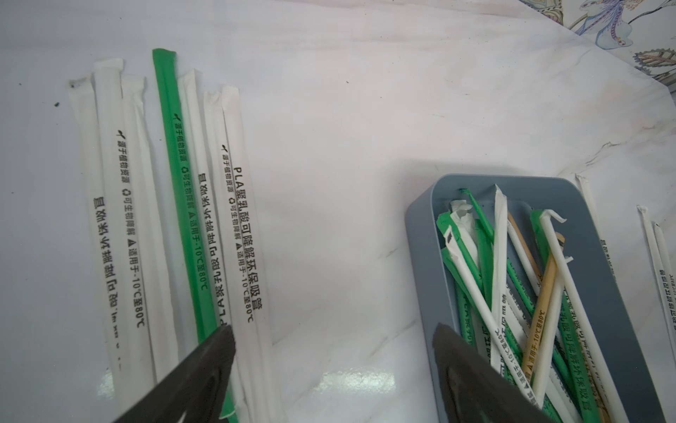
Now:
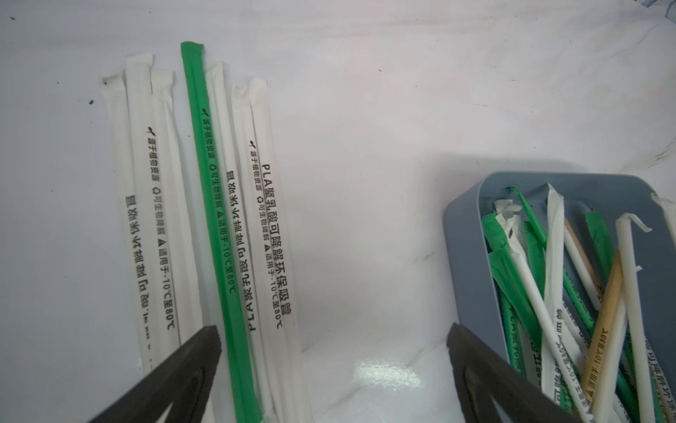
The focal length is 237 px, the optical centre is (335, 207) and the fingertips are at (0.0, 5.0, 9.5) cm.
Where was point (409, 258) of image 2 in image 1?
[374, 254]
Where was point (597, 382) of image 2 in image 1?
[536, 358]
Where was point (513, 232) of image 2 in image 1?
[465, 229]
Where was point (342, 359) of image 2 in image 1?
[311, 349]
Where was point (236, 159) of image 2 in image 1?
[208, 162]
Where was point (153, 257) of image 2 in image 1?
[122, 257]
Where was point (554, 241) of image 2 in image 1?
[499, 235]
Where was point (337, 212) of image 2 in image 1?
[307, 212]
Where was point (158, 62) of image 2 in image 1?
[129, 68]
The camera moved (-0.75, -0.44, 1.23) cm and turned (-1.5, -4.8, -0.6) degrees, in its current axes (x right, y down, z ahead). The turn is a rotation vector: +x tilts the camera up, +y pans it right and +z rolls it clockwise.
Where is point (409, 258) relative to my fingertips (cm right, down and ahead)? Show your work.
In image 1: (374, 254)
Lens distortion: small
Without the rotation = (374, 254) rotated by (1.5, 4.8, 0.6) degrees = (394, 249)
Parallax in x = 394 − 409 = -15 px
Pixels from centre = 394 − 335 = 59 px
Depth = (focal length × move right − pixels from centre × move ahead) ÷ parallax = (237 × (-0.75) − 59 × 1.23) ÷ (-15) = (-177.75 − 72.57) ÷ (-15) = -250.32 ÷ (-15) = 16.7 cm
Right of the camera ≈ 5.2 cm
Down from the camera ≈ 3.4 cm
Offset = (right, down, depth) − fingertips = (5.2, 3.4, 16.7) − (0.0, 5.0, 9.5) = (5.2, -1.6, 7.2) cm
Would the fingertips close on that exact spot? no
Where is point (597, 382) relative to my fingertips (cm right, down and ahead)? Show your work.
In image 1: (536, 358)
Lens distortion: small
Without the rotation = (536, 358) rotated by (1.5, 4.8, 0.6) degrees = (567, 363)
Parallax in x = 567 − 597 = -30 px
Pixels from centre = 567 − 335 = 232 px
Depth = (focal length × move right − pixels from centre × move ahead) ÷ parallax = (237 × (-0.75) − 232 × 1.23) ÷ (-30) = (-177.75 − 285.36) ÷ (-30) = -463.11 ÷ (-30) = 15.4 cm
Right of the camera ≈ 17.1 cm
Down from the camera ≈ 10.7 cm
Offset = (right, down, depth) − fingertips = (17.1, 10.7, 15.4) − (0.0, 5.0, 9.5) = (17.1, 5.7, 5.9) cm
Would the fingertips close on that exact spot? no
